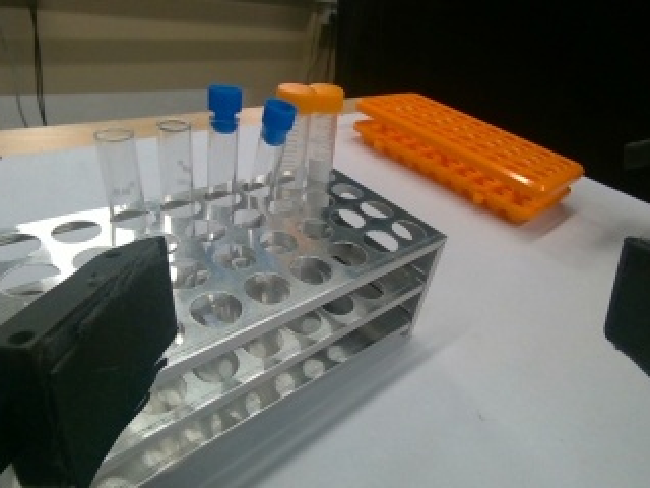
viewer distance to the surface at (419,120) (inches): 19.4
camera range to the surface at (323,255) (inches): 8.0
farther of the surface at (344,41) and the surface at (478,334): surface at (344,41)
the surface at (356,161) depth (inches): 19.3
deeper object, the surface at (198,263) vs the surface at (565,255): surface at (565,255)
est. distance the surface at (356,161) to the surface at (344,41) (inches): 46.9
